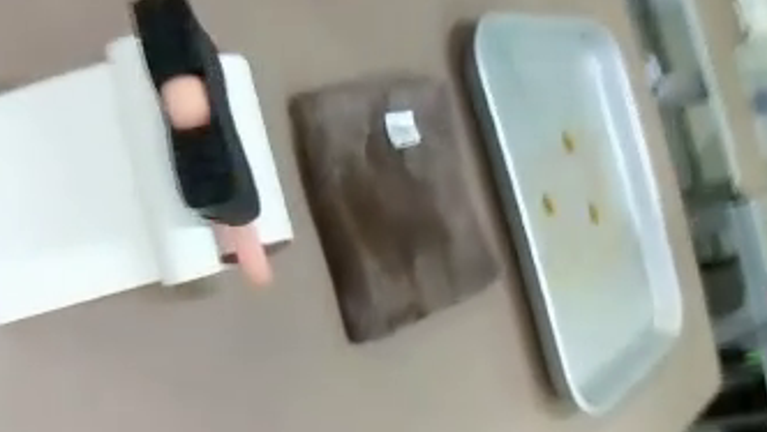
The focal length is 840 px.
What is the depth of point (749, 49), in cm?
196.7
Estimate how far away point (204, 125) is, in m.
0.29
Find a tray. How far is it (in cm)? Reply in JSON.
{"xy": [550, 82], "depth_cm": 79.4}
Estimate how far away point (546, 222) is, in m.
0.73
